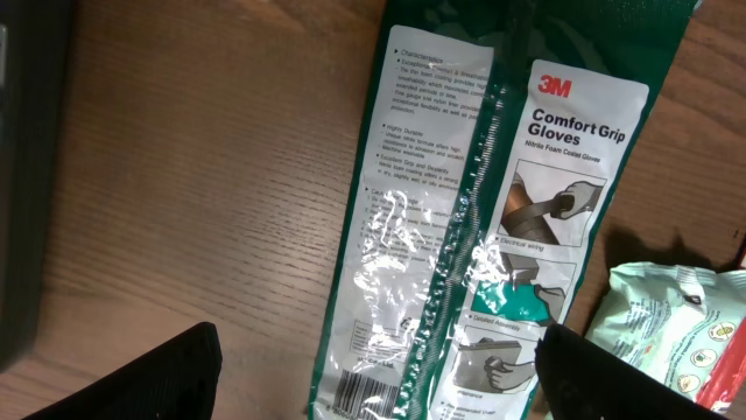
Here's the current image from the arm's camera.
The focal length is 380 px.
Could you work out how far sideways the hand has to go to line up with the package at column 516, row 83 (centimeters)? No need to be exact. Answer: right by 7 cm
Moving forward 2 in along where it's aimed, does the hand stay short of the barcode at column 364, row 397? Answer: yes
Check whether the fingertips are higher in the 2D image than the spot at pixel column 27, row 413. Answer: yes
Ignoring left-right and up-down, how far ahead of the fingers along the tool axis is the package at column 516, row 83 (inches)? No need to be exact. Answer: approx. 5 in
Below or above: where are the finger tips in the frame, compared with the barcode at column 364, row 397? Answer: above
